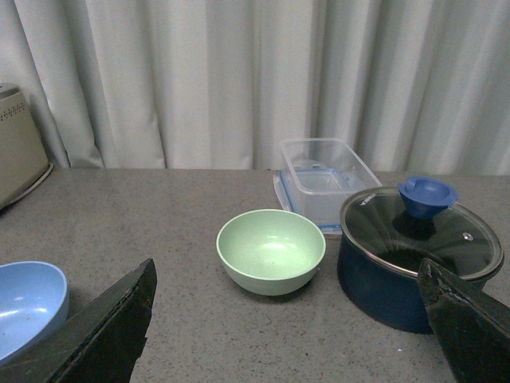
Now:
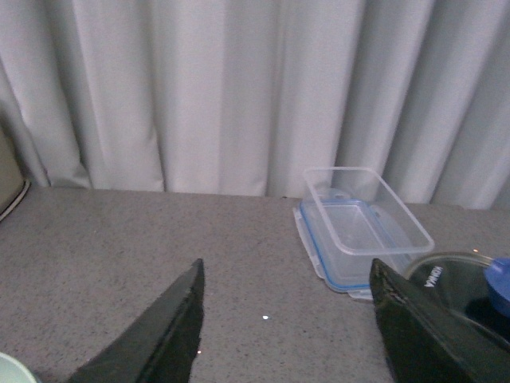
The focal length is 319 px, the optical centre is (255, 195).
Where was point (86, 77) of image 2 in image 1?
[98, 70]
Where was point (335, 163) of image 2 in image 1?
[310, 137]
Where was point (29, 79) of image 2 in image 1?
[53, 72]
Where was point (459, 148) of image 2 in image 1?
[421, 121]
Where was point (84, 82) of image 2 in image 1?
[96, 74]
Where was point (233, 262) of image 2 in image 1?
[219, 214]
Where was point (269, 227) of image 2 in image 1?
[253, 190]
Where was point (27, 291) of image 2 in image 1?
[52, 236]
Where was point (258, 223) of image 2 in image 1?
[243, 188]
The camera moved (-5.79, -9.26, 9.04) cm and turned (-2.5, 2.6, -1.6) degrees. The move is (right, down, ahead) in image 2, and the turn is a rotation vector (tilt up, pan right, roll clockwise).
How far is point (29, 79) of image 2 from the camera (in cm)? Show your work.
Same point in image 1: (53, 72)
Lens distortion: small
Without the rotation = (53, 72) rotated by (2.5, -2.6, 1.6) degrees = (32, 45)
Parallax in y = 45 - 79 = -34 px
Pixels from centre = 45 - 195 = -150 px
Depth = (focal length * move down - pixels from centre * move ahead) / parallax = (319 * (-9.26) - (-150) * 9.04) / (-34) = (-2953.94 - (-1356)) / (-34) = -1597.94 / (-34) = 47.0 cm
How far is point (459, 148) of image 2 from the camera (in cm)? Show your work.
Same point in image 1: (421, 121)
Lens distortion: small
Without the rotation = (421, 121) rotated by (2.5, -2.6, 1.6) degrees = (407, 112)
Parallax in x = 407 - 459 = -52 px
Pixels from centre = 407 - 255 = 152 px
Depth = (focal length * move right - pixels from centre * move ahead) / parallax = (319 * (-5.79) - 152 * 9.04) / (-52) = (-1847.01 - 1374.08) / (-52) = -3221.09 / (-52) = 61.9 cm
